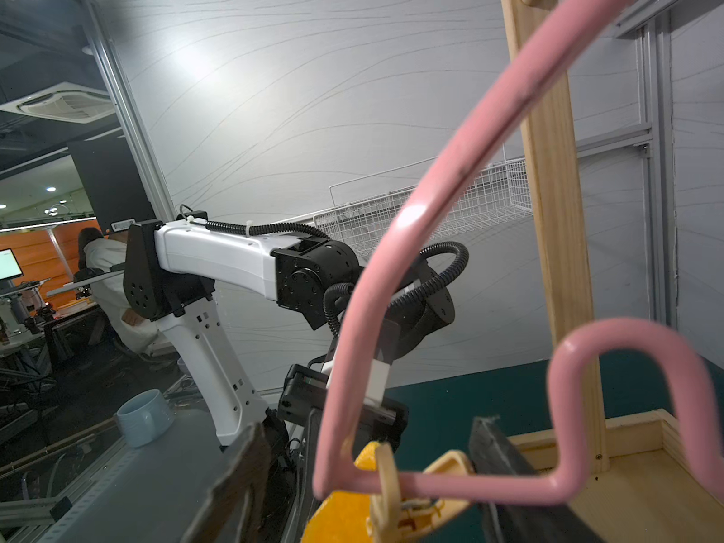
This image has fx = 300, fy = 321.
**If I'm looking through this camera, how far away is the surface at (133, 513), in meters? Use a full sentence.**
The distance from the camera to the surface at (133, 513) is 0.56 meters.

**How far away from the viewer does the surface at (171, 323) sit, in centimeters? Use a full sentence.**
In camera coordinates, the surface at (171, 323) has a depth of 40 centimeters.

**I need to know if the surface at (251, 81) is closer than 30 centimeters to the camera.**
nope

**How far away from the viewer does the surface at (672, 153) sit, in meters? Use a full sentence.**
The surface at (672, 153) is at a depth of 0.54 meters.

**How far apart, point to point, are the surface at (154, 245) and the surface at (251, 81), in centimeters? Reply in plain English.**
Straight-line distance, the surface at (154, 245) to the surface at (251, 81): 43 centimeters.

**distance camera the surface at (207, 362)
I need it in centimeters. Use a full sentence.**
The surface at (207, 362) sits 41 centimeters from the camera.

